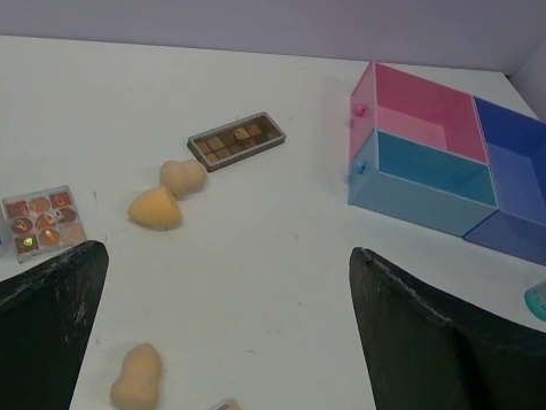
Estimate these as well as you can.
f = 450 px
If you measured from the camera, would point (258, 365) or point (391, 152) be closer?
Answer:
It looks like point (258, 365) is nearer.
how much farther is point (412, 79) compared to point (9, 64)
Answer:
It's 0.145 m deeper.
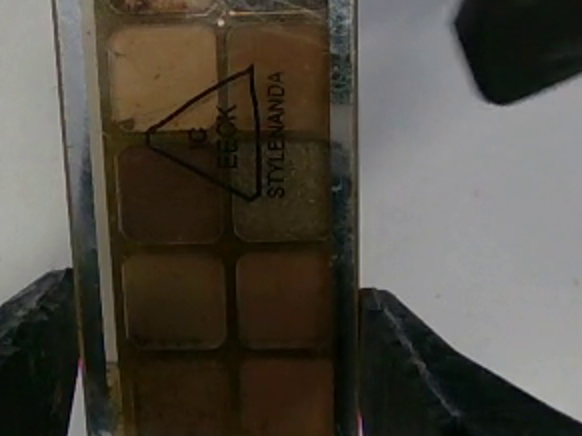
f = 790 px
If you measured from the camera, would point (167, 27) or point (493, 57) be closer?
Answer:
It looks like point (493, 57) is nearer.
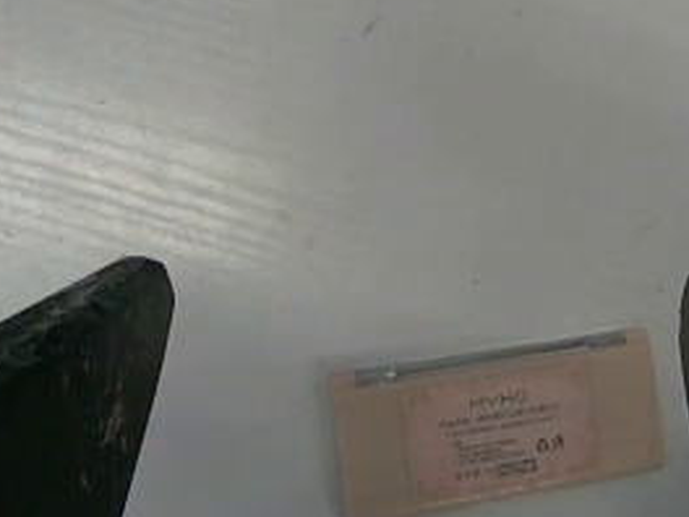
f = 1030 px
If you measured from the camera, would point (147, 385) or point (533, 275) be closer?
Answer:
It looks like point (147, 385) is nearer.
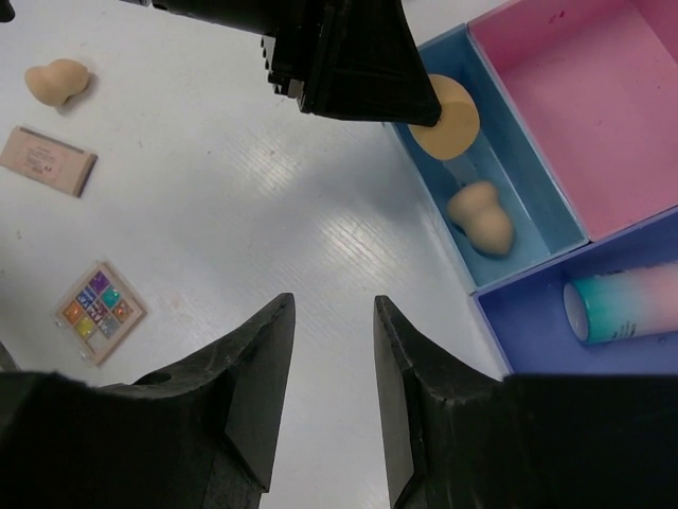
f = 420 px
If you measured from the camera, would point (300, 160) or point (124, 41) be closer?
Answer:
It looks like point (300, 160) is nearer.
